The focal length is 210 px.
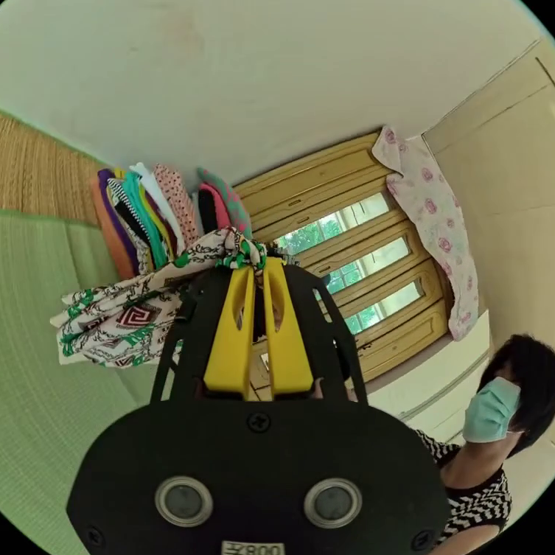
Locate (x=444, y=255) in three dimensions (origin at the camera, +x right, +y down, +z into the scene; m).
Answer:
(1.585, -0.179, 1.605)

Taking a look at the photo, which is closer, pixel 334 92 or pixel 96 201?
pixel 96 201

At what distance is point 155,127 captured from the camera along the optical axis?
0.701m

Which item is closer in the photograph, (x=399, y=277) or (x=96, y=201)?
(x=96, y=201)

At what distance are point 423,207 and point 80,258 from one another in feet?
8.032

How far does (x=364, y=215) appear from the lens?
1.806 metres

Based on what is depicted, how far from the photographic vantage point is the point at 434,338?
191.5 cm

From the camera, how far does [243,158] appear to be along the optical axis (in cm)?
140.6

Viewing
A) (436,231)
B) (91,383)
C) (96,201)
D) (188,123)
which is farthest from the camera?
(436,231)

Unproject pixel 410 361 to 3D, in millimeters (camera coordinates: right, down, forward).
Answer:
(1481, 935, 1952)

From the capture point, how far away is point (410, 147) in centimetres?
165.9

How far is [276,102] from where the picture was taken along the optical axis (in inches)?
35.43

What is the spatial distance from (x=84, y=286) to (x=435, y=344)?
291.0 cm

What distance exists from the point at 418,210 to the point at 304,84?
151.0 cm

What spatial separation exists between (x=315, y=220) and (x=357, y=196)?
1.508 ft

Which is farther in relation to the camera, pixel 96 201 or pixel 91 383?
pixel 96 201

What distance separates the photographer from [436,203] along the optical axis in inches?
64.94

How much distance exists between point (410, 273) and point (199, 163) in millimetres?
2097

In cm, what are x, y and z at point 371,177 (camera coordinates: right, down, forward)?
(90.0, -92.1, 171.9)

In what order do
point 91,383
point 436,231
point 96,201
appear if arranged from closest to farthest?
1. point 91,383
2. point 96,201
3. point 436,231

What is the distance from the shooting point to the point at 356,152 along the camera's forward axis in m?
1.696

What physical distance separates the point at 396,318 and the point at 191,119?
2.316m

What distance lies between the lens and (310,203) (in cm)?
178.3
